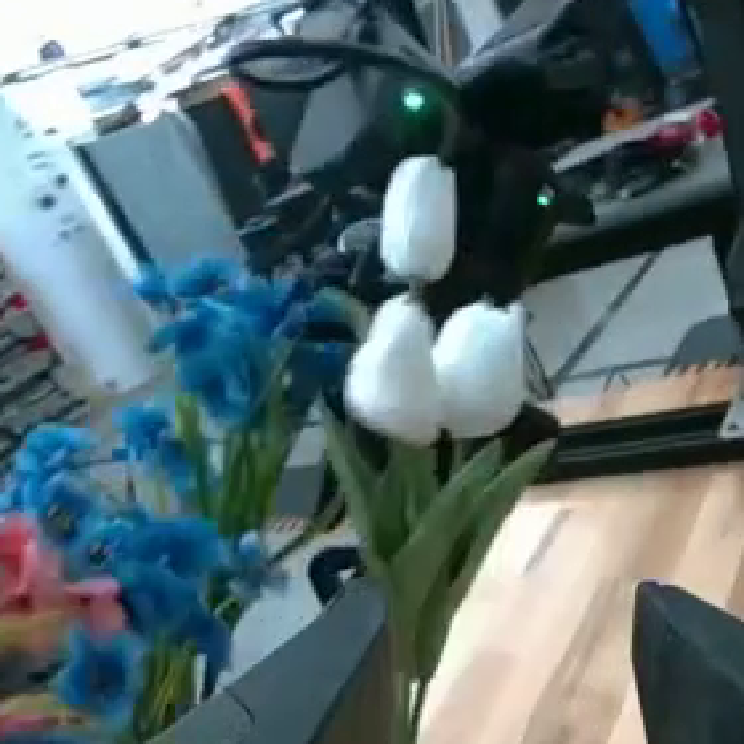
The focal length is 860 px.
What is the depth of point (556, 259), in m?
1.058
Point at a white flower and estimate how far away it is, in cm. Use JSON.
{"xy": [479, 344], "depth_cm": 30.0}
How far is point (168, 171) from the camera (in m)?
5.279
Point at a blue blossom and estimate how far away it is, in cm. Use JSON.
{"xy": [102, 676], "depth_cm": 24.7}
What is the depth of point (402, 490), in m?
0.307
